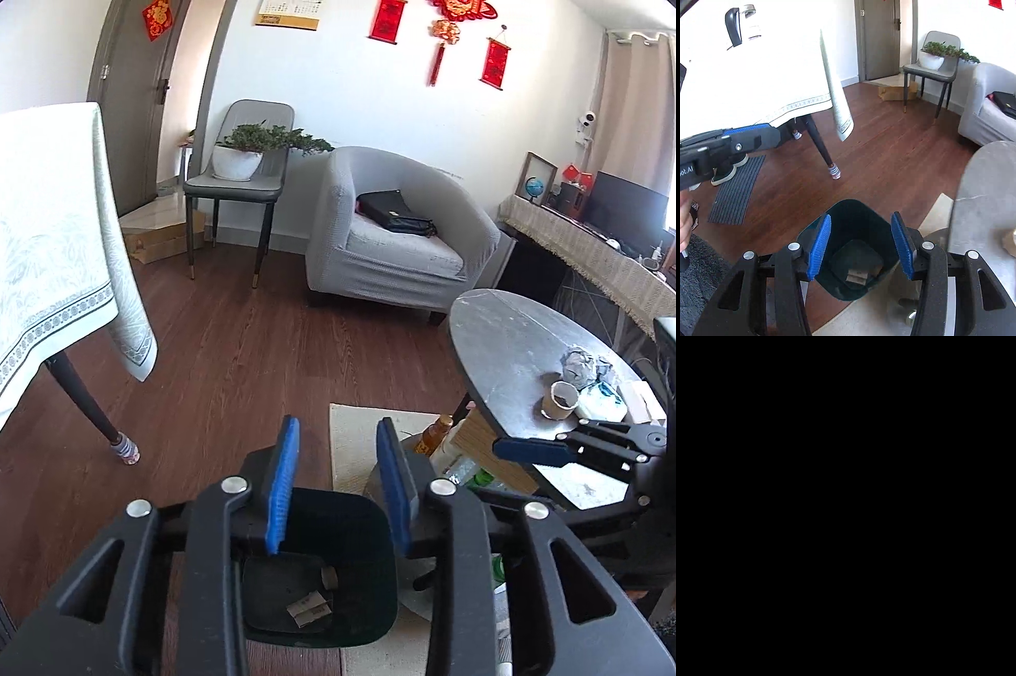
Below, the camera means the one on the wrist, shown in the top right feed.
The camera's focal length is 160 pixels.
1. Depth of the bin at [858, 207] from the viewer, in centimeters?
42.9cm
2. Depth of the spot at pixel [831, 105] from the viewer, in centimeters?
48.3cm
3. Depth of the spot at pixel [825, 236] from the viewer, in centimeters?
9.9cm
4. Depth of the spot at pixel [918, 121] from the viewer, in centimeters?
119.2cm
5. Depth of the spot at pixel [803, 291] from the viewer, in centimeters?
45.2cm
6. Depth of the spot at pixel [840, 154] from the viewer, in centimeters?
98.9cm
